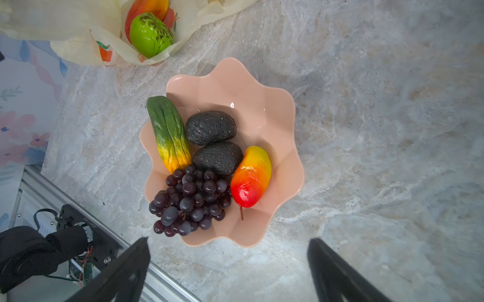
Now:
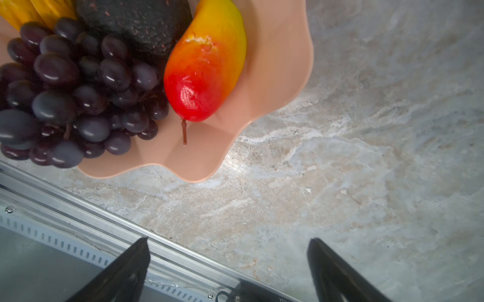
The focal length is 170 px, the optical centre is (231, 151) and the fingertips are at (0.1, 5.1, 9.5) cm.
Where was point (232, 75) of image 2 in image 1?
[265, 181]
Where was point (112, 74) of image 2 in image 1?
[208, 187]
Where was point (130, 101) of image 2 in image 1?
[214, 198]
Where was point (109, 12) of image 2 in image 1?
[208, 160]
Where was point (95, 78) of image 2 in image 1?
[201, 189]
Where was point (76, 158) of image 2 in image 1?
[189, 230]
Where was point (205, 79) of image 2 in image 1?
[251, 185]
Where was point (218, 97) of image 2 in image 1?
[259, 193]
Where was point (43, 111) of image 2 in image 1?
[183, 206]
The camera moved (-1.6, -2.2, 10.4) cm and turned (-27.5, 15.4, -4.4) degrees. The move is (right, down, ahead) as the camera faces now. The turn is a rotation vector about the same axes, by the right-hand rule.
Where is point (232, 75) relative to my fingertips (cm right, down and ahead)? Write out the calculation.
Same point in image 1: (265, 181)
Lens distortion: small, but non-square pixels can throw off triangulation
Estimated depth ≈ 11.8 cm
Right of the camera ≈ 0.1 cm
Down from the camera ≈ -4.9 cm
Offset = (right, down, depth) - fingertips = (0.1, -4.9, 11.8) - (0.1, 5.1, 9.5) = (0.0, -10.0, 2.3) cm
Between the fingers? no
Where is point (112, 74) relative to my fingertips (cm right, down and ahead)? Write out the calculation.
Same point in image 1: (208, 187)
Lens distortion: small
With the camera's turn undone = (208, 187) rotated by (27.5, -15.4, 4.4) degrees = (157, 99)
Disparity in x = 157 - 112 = 45 px
Pixels from centre = 157 - 231 = -74 px
Depth = (focal length · move right - pixels from centre · move ahead) / disparity = (170 · (-1.6) - (-74) · 10.4) / 45 = (-272 - (-769.6)) / 45 = 497.6 / 45 = 11.1 cm
Right of the camera ≈ -7.8 cm
Down from the camera ≈ -4.7 cm
Offset = (right, down, depth) - fingertips = (-7.8, -4.7, 11.1) - (0.1, 5.1, 9.5) = (-7.9, -9.8, 1.6) cm
Between the fingers? no
